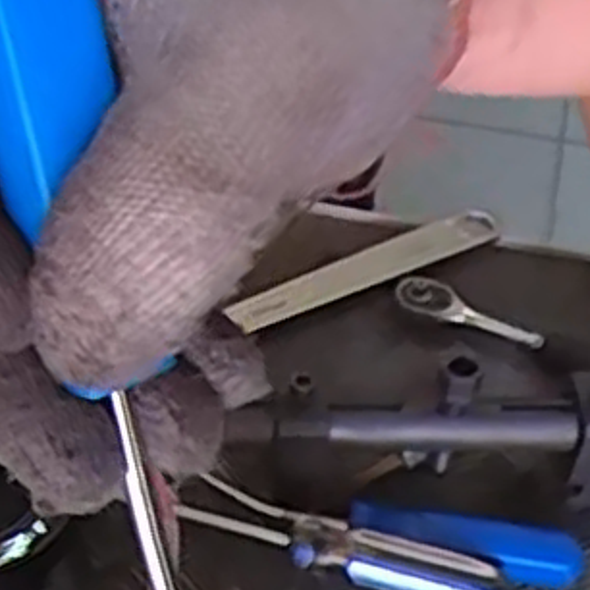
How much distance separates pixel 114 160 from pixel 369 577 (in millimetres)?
343

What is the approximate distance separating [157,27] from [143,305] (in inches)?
1.78

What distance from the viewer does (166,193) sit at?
0.172 metres

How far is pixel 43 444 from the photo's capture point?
7.80 inches

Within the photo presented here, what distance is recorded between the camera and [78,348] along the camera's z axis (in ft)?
0.587

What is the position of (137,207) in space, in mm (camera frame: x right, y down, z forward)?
(-23, -13, 172)

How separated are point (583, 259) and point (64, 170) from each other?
19.44 inches

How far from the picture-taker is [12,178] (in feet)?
0.642

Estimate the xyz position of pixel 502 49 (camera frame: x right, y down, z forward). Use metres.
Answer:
(0.049, -0.058, 0.291)

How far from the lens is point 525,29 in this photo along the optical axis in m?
0.293

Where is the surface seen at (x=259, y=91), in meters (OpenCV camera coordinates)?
(-0.006, -0.031, 0.183)

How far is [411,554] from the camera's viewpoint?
0.496 metres

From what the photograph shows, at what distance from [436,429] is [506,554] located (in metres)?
0.061

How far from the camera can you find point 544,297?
0.632m

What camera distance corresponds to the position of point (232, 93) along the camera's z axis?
0.589 feet

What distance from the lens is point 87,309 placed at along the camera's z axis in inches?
6.99
